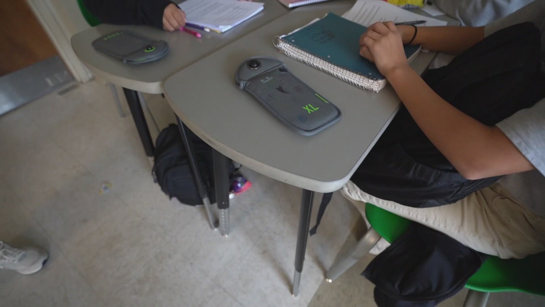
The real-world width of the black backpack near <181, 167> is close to 29.0cm.
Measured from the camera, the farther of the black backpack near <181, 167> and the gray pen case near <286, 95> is the black backpack.
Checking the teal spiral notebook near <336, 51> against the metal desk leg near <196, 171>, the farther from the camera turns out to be the metal desk leg.
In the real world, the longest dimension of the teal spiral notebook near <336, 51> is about 28.7cm.
